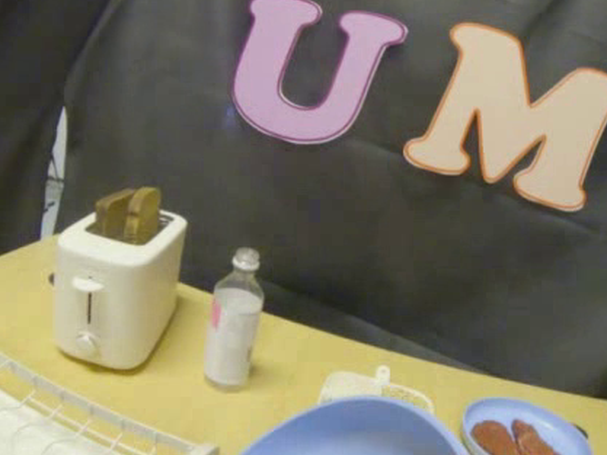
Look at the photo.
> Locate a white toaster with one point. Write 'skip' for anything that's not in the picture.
<117, 294>
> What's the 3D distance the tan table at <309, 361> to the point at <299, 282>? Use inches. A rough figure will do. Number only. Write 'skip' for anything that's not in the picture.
10
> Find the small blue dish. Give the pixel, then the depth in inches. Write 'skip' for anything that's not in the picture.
<530, 438>, 20 in
